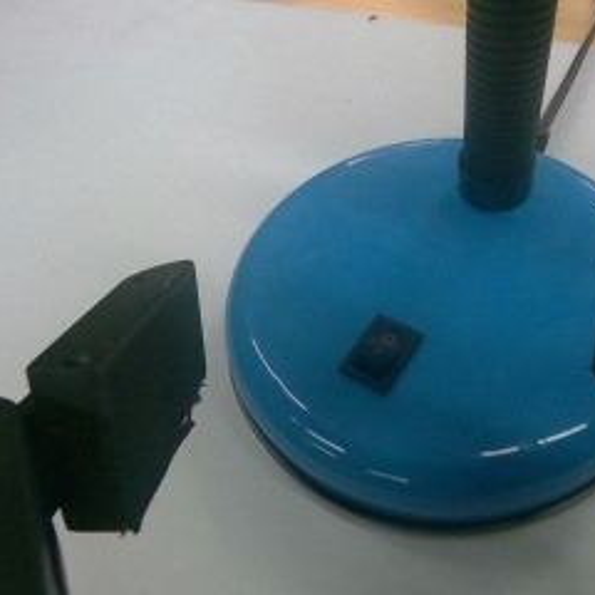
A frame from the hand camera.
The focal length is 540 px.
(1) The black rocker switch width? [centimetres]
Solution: 1.5 centimetres
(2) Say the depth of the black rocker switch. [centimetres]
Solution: 15.0 centimetres
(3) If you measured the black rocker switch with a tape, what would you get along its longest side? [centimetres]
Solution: 2.1 centimetres
